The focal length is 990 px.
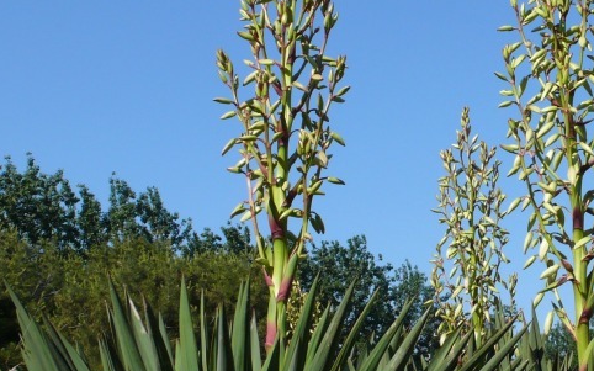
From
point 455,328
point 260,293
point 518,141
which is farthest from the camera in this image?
point 260,293

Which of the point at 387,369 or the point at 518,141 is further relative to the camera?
the point at 518,141

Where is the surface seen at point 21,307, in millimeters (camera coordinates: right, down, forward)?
(-1053, 467, 3981)

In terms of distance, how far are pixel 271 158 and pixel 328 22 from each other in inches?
27.5

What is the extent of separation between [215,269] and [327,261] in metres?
14.6

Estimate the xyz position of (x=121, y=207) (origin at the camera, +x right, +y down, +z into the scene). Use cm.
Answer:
(-1173, 146, 6858)

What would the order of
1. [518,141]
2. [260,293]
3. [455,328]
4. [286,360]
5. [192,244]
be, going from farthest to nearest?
1. [192,244]
2. [260,293]
3. [455,328]
4. [518,141]
5. [286,360]

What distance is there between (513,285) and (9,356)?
12741mm

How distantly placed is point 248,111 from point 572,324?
1.69 m

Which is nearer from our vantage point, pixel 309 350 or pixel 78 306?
pixel 309 350

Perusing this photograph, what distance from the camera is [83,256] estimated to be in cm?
6215

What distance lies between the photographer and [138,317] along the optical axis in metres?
4.46

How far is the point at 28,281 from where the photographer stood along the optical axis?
31708 millimetres

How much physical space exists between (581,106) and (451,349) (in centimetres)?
127

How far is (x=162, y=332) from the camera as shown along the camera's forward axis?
3796mm

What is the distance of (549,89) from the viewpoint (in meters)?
4.48

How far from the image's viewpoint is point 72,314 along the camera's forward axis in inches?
1346

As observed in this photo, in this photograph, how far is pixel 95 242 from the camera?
66543mm

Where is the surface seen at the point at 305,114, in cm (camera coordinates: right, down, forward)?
(4, -32, 438)

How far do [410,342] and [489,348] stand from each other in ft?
1.39

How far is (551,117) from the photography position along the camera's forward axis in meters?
4.47

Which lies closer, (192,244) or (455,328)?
(455,328)

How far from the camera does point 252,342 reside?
4.56 metres
